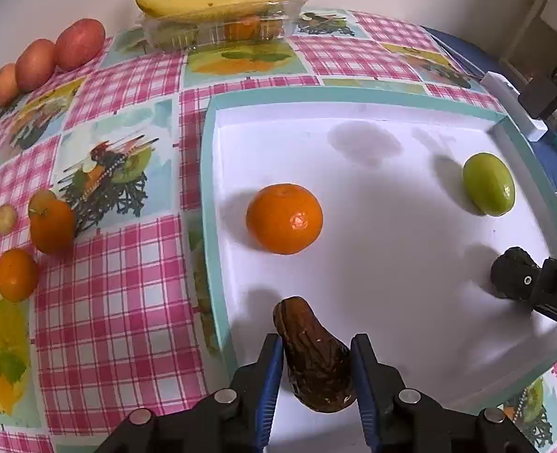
Operator: Say whether the spot at pixel 131,82 sits closer to the lens than the green fruit near 489,191 does.
Robot: no
Operator: Which is farther away in this picture, the brown wrinkled date near 314,370 or the spot at pixel 371,317?
Robot: the spot at pixel 371,317
Operator: How far is the spot at pixel 153,314 from where the picture was taken?
Robot: about 5.7 inches
